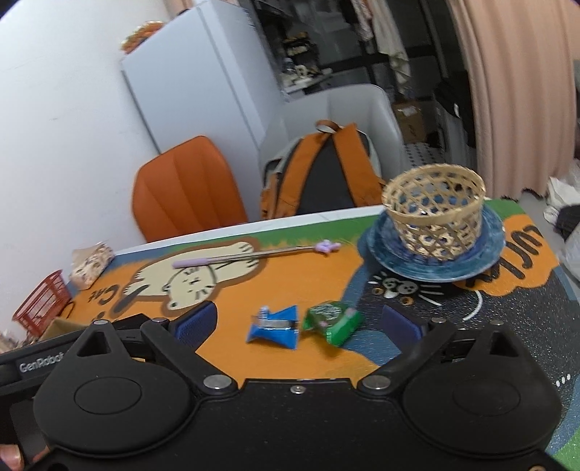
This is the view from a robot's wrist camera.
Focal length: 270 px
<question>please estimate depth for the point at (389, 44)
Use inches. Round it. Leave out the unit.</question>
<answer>68</answer>
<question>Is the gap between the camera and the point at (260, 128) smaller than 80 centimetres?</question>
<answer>Nope</answer>
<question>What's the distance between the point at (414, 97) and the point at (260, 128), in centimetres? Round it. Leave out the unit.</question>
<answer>232</answer>
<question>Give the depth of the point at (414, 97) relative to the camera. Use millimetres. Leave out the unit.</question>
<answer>2461</answer>
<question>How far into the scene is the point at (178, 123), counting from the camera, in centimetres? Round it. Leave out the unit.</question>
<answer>102</answer>
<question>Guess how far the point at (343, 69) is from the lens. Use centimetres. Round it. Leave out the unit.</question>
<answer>256</answer>
